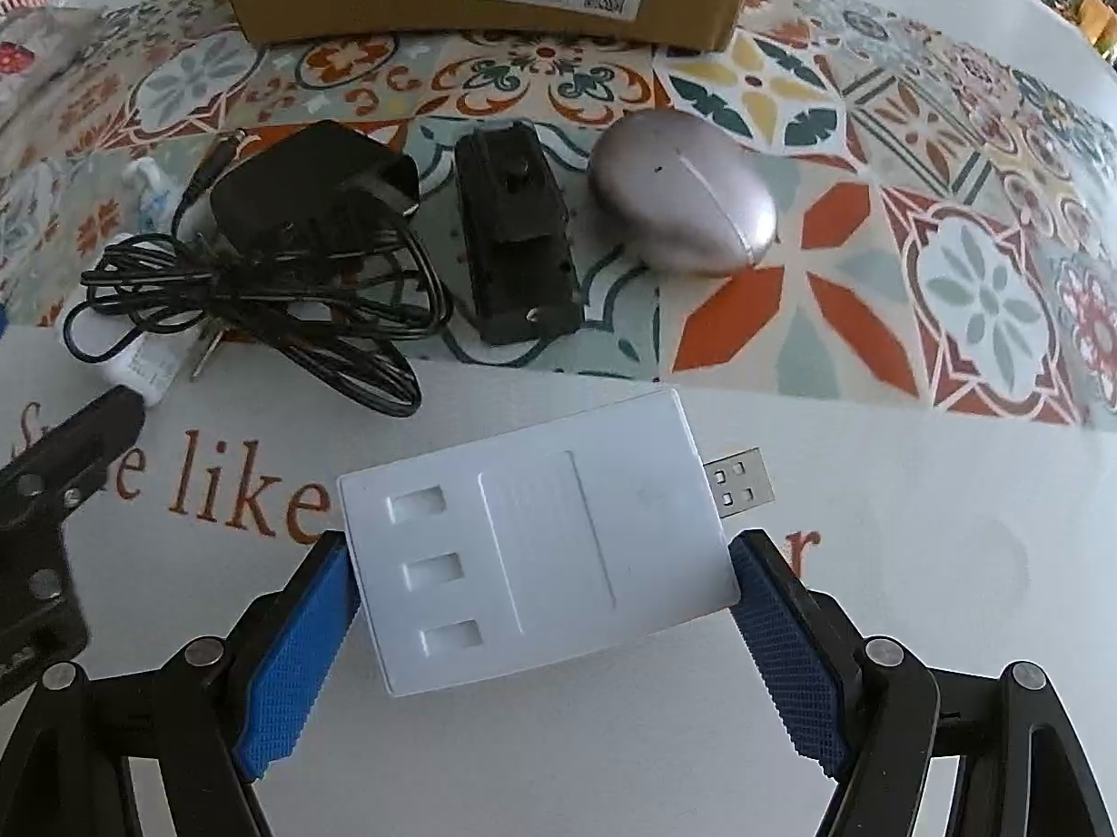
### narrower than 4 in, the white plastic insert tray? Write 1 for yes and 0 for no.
1

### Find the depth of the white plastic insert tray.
The camera is 4.2 in from the white plastic insert tray.

